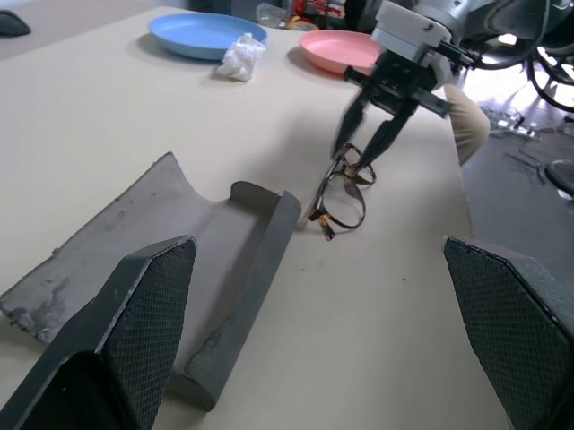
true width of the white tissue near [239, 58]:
4 cm
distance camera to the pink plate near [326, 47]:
65 cm
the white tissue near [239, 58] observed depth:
48 cm
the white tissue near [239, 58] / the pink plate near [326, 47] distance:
24 cm
